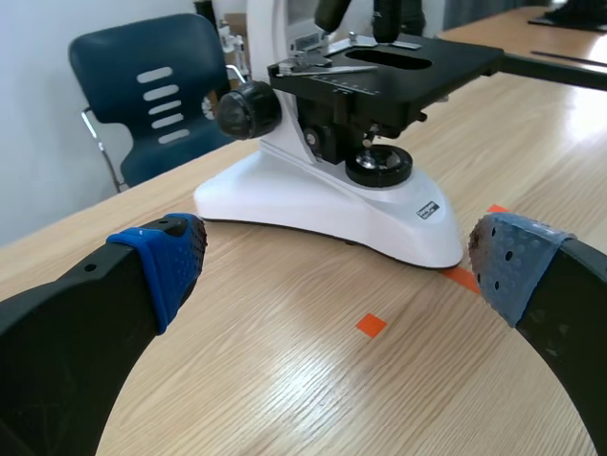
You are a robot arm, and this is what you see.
point 123,315/point 424,243 farther from lens: point 424,243
farther target (point 303,207, point 558,330): point 303,207
nearest pick (point 93,291, point 184,322): point 93,291
camera range to point 537,195: 438mm
point 184,322 ↔ point 424,243 distance: 228mm
